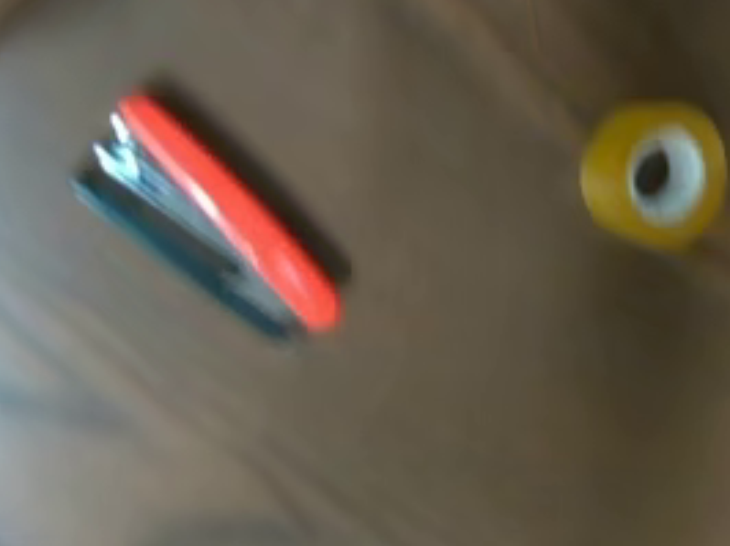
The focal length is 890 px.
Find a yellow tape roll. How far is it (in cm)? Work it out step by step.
Location: (654, 157)
Opposite edges: (654, 102), (654, 248)
Apparent span = 248 - 102 = 146 px
True span ≈ 5.7 cm
Distance from the camera = focal length · true span / apparent span = 890 · 5.7 / 146 = 34.7 cm
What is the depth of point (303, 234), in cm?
33.1
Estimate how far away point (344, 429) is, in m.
0.348
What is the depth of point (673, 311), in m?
0.381
